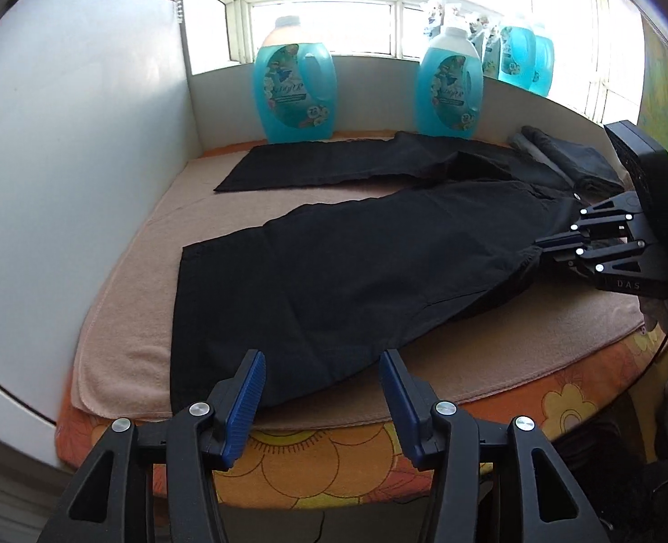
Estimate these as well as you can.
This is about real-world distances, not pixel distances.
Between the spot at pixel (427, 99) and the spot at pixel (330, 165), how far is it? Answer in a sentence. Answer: I get 31.3 cm.
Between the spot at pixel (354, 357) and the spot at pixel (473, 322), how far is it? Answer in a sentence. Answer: I get 9.6 cm.
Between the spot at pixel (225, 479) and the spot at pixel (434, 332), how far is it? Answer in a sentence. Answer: I get 16.8 cm.
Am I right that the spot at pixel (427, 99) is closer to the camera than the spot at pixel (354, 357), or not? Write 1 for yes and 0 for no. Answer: 0
